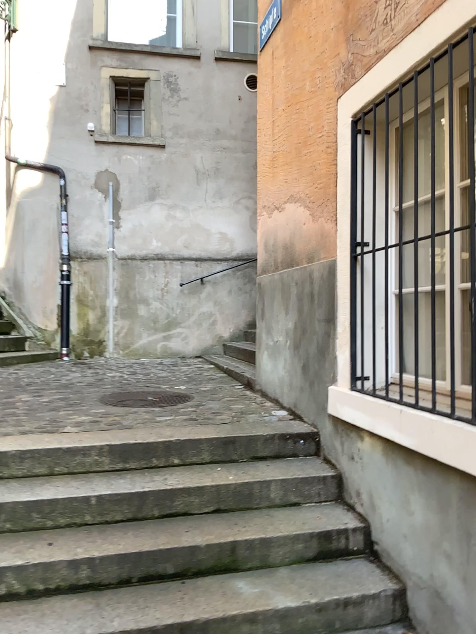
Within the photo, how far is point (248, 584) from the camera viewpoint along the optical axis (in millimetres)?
2273

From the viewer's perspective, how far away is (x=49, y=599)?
7.09 ft

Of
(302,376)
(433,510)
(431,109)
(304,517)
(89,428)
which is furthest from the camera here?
(302,376)

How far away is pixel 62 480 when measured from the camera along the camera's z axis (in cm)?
268

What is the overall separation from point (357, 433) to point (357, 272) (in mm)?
832

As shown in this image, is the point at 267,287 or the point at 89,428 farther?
the point at 267,287

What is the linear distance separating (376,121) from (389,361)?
127 centimetres

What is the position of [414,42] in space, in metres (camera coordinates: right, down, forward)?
(0.72, -1.13, 2.18)

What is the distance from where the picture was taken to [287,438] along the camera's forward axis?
10.4 ft

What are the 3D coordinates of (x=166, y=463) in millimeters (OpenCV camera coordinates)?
(-402, 816, 2912)

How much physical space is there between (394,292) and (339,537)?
1198 mm

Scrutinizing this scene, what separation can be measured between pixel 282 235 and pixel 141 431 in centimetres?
165

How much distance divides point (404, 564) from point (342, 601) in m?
0.31

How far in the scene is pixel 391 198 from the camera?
9.04ft

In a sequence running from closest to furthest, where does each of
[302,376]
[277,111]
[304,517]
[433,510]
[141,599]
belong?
1. [433,510]
2. [141,599]
3. [304,517]
4. [302,376]
5. [277,111]

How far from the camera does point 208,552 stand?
7.82 feet

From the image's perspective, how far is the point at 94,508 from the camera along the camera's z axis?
255 cm

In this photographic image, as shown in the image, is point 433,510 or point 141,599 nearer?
point 433,510

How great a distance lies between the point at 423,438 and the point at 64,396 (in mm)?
2811

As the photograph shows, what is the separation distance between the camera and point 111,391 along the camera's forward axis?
4172 millimetres

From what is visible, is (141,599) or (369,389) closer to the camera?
(141,599)

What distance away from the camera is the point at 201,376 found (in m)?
4.89

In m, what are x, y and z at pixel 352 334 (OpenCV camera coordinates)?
(0.60, 0.10, 2.81)
